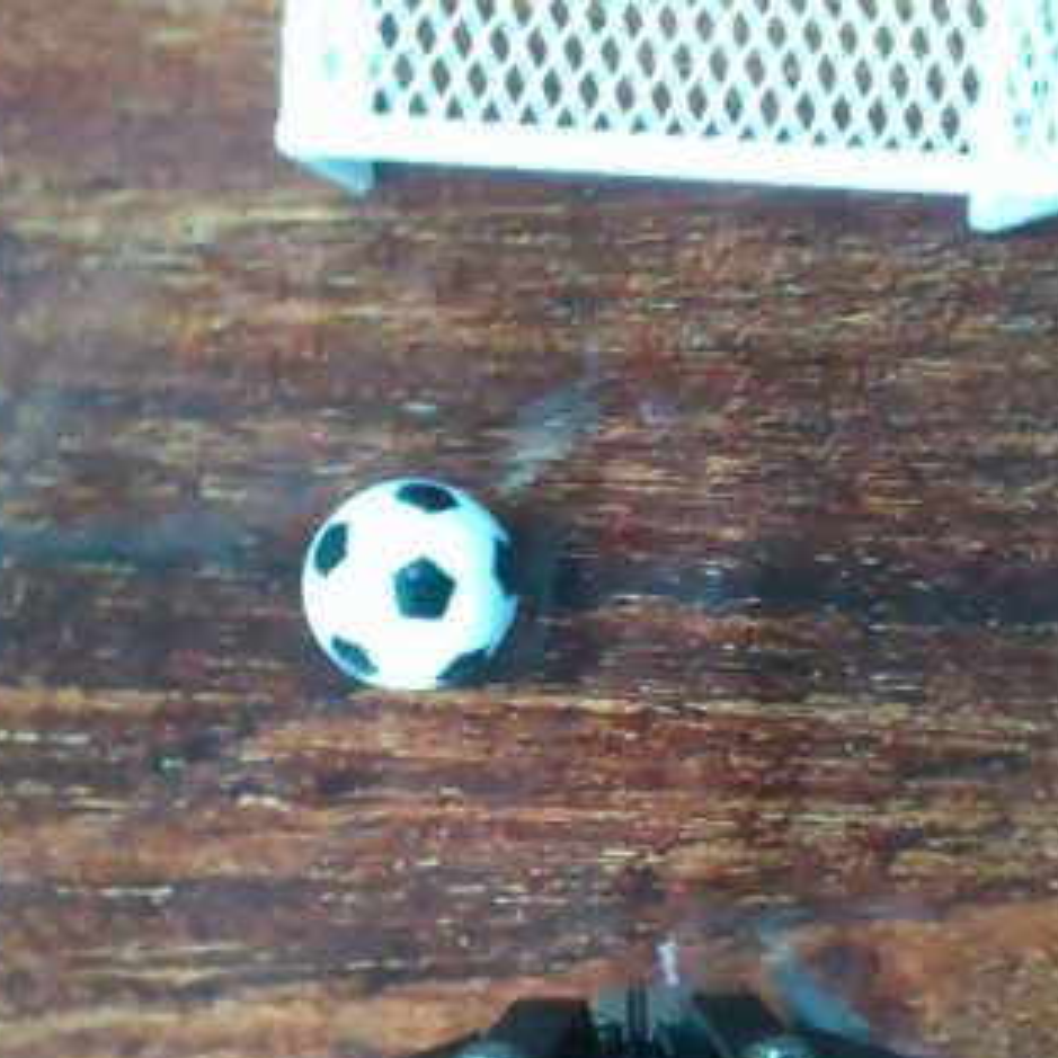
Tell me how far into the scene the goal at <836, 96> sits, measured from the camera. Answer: Approximately 26.8 centimetres.
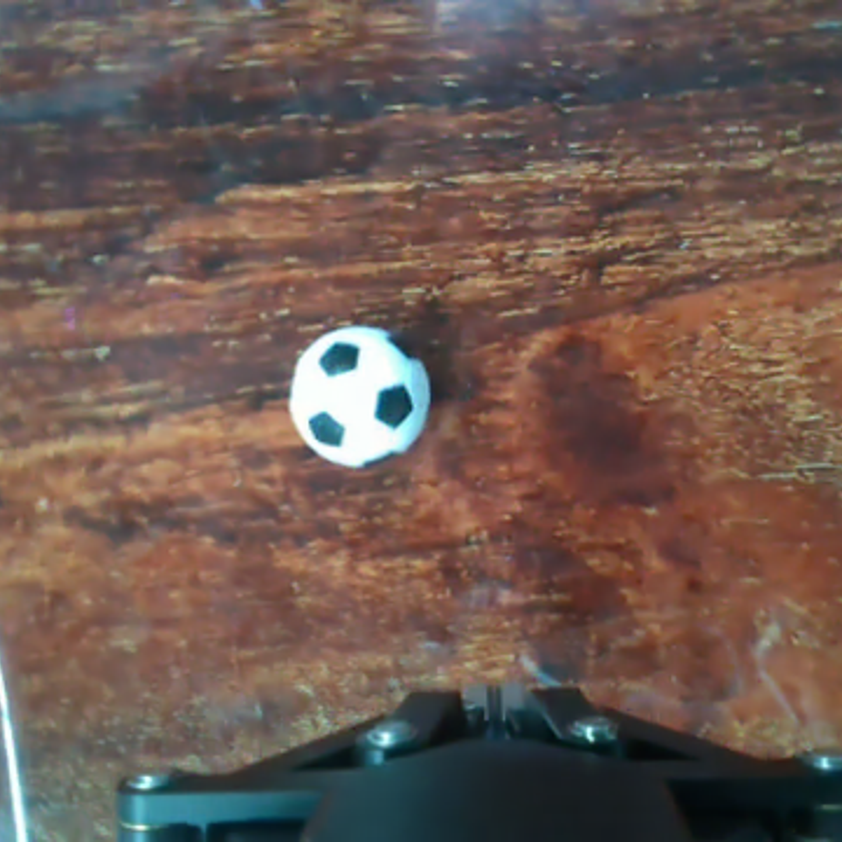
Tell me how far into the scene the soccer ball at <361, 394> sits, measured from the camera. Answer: Approximately 25.5 centimetres.
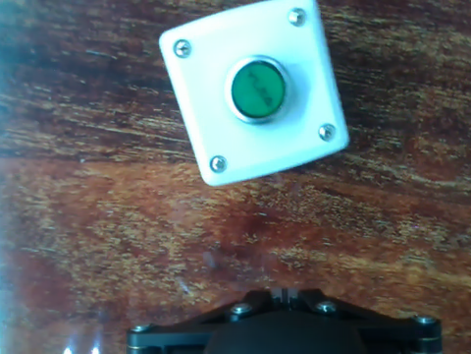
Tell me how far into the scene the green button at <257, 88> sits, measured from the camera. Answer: Approximately 18.5 centimetres.
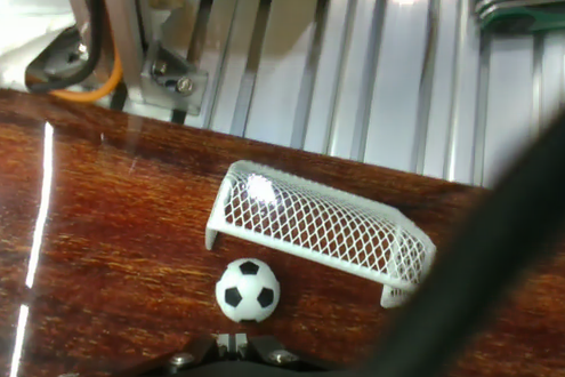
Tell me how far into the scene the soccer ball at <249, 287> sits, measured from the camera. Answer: Approximately 26.9 centimetres.
